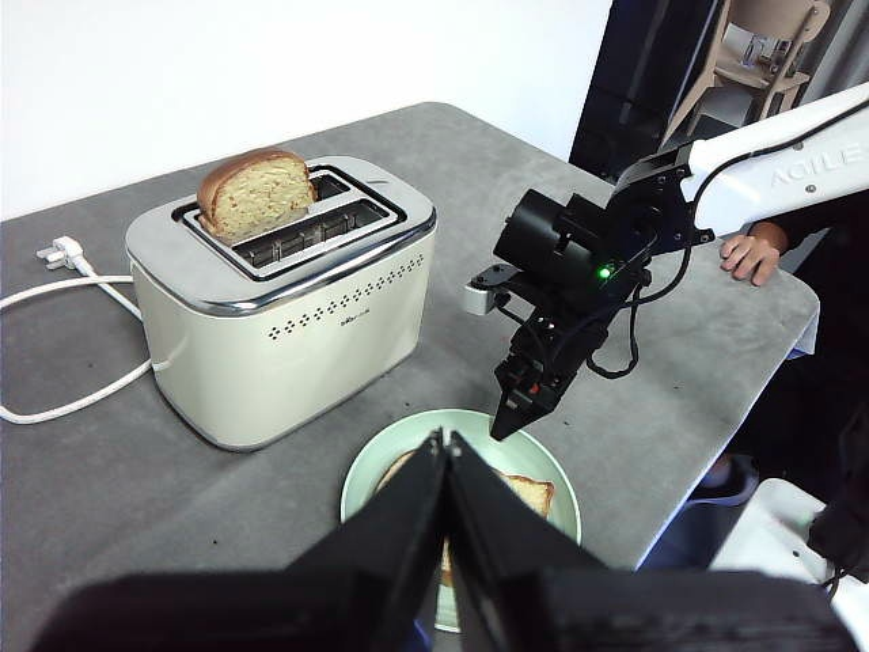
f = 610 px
Query: Horizontally, relative to the bread located at x=251, y=196, is the plate located at x=520, y=455 left or right in the picture?
Result: Right.
Query: Could you check if the toaster located at x=273, y=325 is to the left or right of the plate located at x=520, y=455 in this image?
Result: Left.
Query: Is the bread located at x=251, y=196 too wide for gripper fingers that max out at 10 centimeters?
Result: Nope.
Query: Moving the bread located at x=251, y=196 toward the plate located at x=520, y=455: up or down, as seen in the picture?
Result: Down.
Query: Which direction in the image, down or up, should the bread located at x=251, y=196 be moved toward the toaster located at x=273, y=325?
Result: Down.
